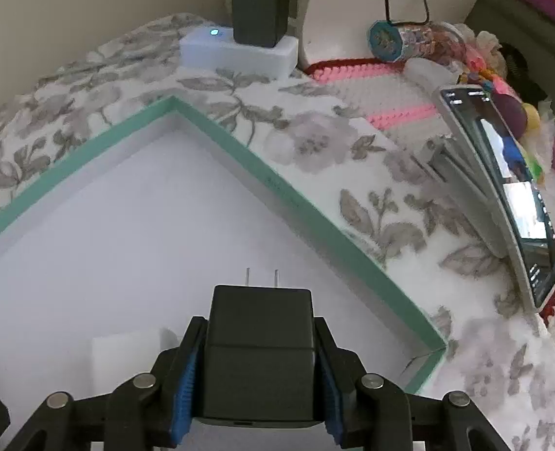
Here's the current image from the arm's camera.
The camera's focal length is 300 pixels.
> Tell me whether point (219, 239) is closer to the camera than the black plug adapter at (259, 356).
no
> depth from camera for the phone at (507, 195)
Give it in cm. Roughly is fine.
around 15 centimeters
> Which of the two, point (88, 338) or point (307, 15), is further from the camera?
point (307, 15)
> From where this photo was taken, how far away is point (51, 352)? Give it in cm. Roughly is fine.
around 12 centimeters
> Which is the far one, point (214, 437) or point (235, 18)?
point (235, 18)
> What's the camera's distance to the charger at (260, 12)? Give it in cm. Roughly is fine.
around 21 centimeters
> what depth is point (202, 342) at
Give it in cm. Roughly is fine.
around 10 centimeters
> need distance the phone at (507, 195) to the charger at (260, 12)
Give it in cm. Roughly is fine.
around 23 centimeters
